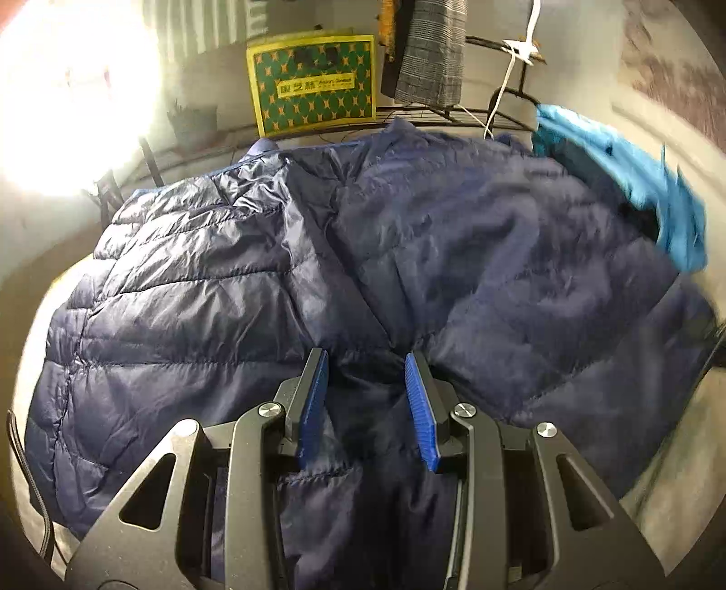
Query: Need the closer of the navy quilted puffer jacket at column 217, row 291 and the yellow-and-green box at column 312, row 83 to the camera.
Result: The navy quilted puffer jacket
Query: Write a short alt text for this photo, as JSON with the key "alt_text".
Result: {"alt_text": "A two-fingered gripper with blue pads in front of a navy quilted garment, with a bright light at the upper left and a patterned box behind."}
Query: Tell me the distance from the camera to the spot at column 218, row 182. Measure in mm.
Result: 216 millimeters
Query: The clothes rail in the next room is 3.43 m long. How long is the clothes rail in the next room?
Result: 3.43 m
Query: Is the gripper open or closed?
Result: The gripper is open, with a gap between its two fingers.
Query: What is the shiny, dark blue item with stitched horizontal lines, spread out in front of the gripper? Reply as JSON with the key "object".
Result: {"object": "quilted puffer jacket"}
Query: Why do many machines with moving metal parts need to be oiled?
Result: Oil reduces friction between the moving parts, so they run smoothly and wear out more slowly.
